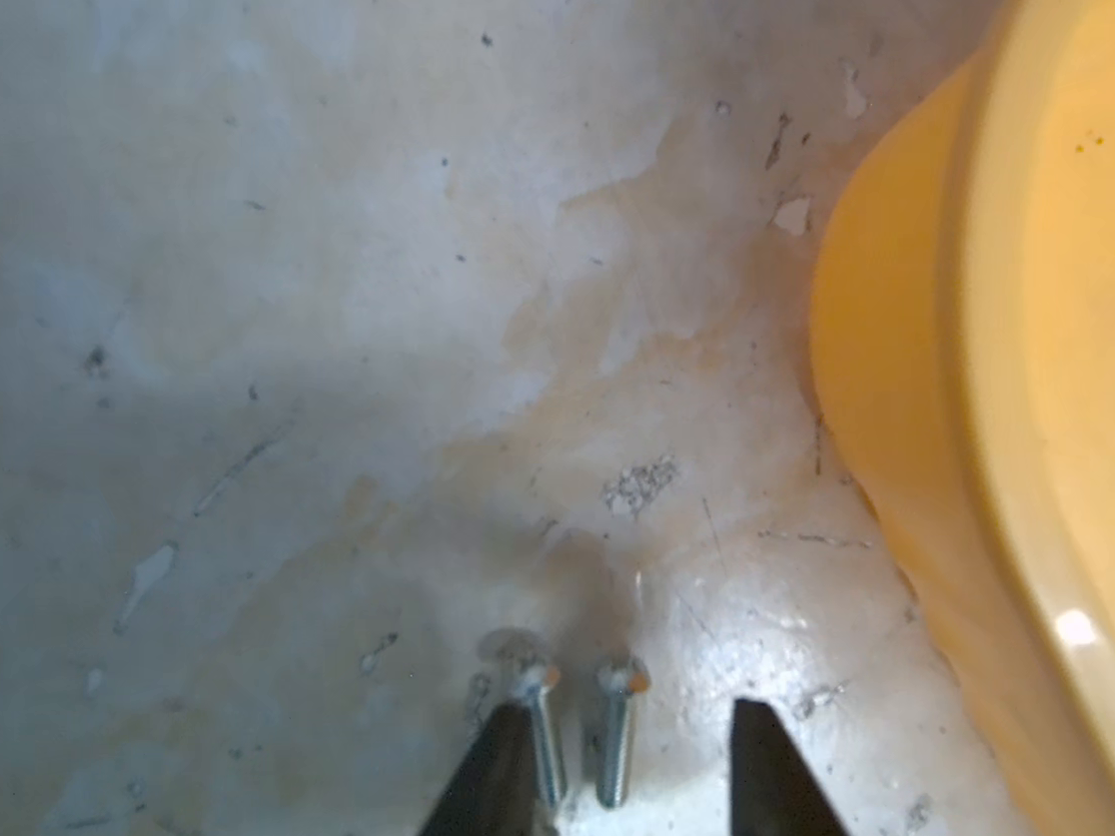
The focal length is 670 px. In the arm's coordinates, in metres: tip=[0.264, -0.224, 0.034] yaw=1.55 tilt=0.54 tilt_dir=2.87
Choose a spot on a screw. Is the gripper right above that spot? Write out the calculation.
Screw: at (624, 678)
Going straight down, the gripper lands at: (641, 666)
Offset right in the picture ≈ -0.003 m
Offset up in the picture ≈ -0.002 m
Picture right, in the arm's axes = (cos(yaw), sin(yaw)) = (cos(1.55), sin(1.55)) = (0.021, 1.000)
Picture up, in the arm's axes = (-sin(yaw), cos(yaw)) = (-1.000, 0.021)
Move = offset right * picture right + offset up * picture up = -0.003 * (0.021, 1.000) + (-0.002) * (-1.000, 0.021) = (0.002, -0.003) m
New position = tip + move = (0.264, -0.224) + (0.002, -0.003) = (0.266, -0.227) m
Length of the move = sqrt(0.002^2 + (-0.003)^2) = 0.004 m
Lined up (within 0.02 m)? 0.004 < 0.02, so yes
